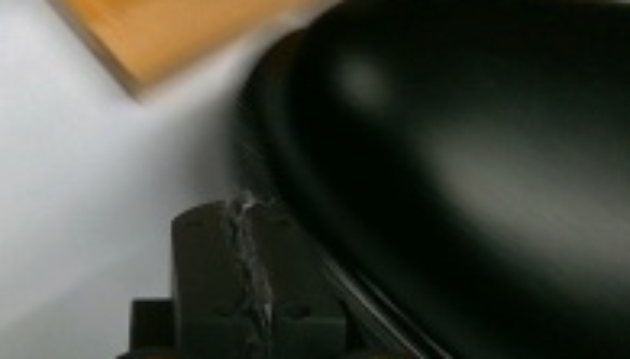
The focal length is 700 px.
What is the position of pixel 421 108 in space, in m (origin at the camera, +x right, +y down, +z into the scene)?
(0.024, -0.017, 0.179)

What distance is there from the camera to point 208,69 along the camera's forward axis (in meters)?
0.186

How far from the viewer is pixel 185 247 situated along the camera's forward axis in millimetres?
92

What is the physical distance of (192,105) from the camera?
7.08 inches

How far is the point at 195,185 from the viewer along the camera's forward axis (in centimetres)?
16.9

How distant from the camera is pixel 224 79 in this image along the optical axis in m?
0.186

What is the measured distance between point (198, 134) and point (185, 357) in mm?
108

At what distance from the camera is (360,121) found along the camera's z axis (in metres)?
0.174

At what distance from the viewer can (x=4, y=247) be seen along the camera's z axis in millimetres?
151

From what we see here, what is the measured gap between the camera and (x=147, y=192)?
0.543ft

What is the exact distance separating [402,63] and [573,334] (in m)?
0.075

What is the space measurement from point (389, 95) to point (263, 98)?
30 mm

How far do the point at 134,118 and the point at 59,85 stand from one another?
0.022 m

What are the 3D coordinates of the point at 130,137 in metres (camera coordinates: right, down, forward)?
(-0.046, -0.011, 0.172)

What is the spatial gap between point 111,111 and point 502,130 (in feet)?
0.312

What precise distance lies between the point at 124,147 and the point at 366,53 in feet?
0.214

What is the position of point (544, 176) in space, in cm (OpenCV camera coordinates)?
(5.1, 0.0, 17.6)

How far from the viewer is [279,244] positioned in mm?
95
